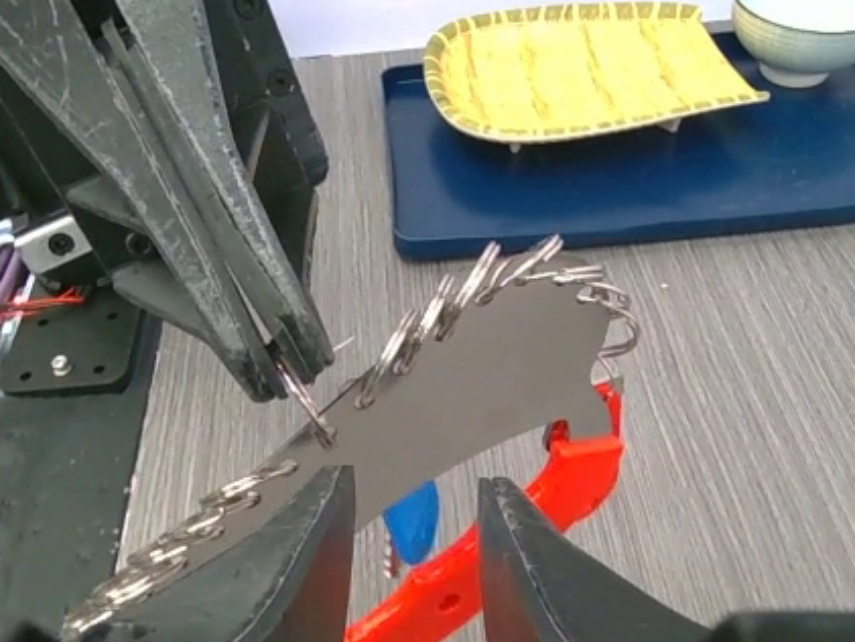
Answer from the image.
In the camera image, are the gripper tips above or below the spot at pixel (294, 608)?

Above.

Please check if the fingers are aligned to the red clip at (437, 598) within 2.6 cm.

No.

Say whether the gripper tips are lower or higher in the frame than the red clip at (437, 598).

Higher.

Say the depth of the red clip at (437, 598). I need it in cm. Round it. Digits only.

20

